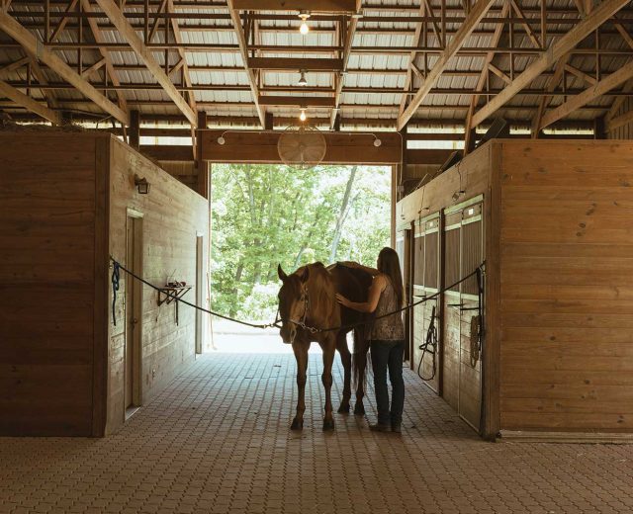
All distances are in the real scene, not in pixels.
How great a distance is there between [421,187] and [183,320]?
3.70 meters

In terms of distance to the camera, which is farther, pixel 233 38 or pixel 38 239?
pixel 233 38

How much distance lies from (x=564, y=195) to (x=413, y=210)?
4323 mm

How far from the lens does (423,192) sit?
9.16 metres

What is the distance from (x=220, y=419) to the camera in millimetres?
6520

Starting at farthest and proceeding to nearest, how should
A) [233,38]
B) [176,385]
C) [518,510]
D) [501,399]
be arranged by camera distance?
[233,38] > [176,385] > [501,399] > [518,510]

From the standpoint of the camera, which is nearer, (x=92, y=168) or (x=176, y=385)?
(x=92, y=168)

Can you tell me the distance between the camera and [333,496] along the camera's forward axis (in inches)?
168

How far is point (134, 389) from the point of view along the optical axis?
23.3ft

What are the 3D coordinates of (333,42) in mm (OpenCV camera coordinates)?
(288, -3568, 11898)

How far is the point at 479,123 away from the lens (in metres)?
13.0

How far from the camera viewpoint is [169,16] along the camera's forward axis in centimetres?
1013

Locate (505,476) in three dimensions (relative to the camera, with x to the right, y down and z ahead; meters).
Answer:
(1.25, 1.45, 4.70)

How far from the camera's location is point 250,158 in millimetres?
13234

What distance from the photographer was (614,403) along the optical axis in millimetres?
5691

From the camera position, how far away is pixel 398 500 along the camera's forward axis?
420 centimetres

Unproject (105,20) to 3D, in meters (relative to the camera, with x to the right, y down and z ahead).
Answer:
(-3.37, -3.78, 11.41)

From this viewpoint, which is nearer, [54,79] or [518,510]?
[518,510]

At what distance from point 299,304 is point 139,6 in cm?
719

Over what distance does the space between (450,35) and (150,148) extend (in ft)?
19.3

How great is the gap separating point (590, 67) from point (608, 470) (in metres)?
9.24

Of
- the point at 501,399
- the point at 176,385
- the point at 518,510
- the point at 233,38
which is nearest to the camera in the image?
the point at 518,510

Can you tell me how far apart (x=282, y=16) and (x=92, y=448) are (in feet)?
25.1
